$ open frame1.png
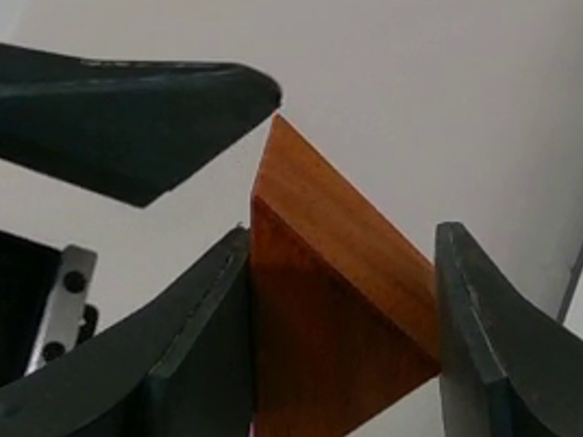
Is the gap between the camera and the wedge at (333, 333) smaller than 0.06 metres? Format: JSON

{"value": false}

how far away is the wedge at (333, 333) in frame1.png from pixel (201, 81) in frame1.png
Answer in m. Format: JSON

{"value_m": 0.075}

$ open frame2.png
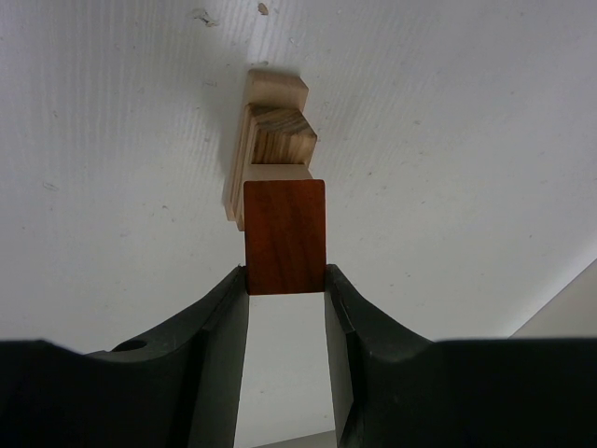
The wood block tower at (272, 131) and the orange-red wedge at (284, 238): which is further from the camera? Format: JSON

{"value": "wood block tower"}

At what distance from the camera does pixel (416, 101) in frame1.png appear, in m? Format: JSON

{"value_m": 0.849}

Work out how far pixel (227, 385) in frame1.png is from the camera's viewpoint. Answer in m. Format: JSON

{"value_m": 0.113}

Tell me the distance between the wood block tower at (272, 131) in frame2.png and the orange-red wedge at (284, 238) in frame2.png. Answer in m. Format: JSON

{"value_m": 0.058}

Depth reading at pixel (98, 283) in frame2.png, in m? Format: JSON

{"value_m": 0.251}

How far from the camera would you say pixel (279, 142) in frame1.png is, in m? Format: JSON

{"value_m": 0.142}

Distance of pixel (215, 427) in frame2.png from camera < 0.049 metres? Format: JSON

{"value": false}

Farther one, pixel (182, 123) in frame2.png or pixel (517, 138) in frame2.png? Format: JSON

{"value": "pixel (517, 138) in frame2.png"}

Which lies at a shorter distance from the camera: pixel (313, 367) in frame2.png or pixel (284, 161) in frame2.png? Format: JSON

{"value": "pixel (284, 161) in frame2.png"}

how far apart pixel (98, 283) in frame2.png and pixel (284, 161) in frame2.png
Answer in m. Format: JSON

{"value_m": 0.166}

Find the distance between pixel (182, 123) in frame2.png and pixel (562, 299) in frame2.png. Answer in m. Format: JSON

{"value_m": 0.540}

